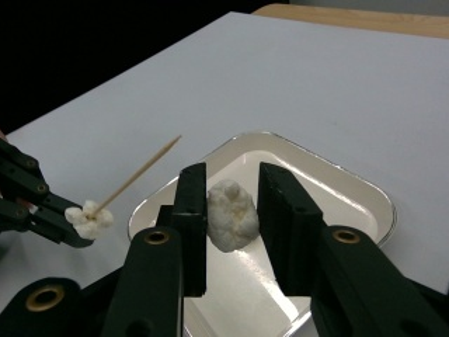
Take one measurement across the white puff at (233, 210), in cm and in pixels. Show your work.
Actual span ≈ 2.1 cm
Opposite edges: (233, 181), (233, 249)
Span in pixels = 249 − 181 = 68 px
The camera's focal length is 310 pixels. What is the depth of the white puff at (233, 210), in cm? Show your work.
Distance from the camera = focal length × actual span / span in pixels = 310 × 2.1 / 68 = 9.6 cm
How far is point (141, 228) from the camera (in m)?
0.248
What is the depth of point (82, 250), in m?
0.262
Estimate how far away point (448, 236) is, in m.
0.183
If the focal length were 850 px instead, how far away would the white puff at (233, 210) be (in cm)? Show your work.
Distance from the camera = focal length × actual span / span in pixels = 850 × 2.1 / 68 = 26.2 cm
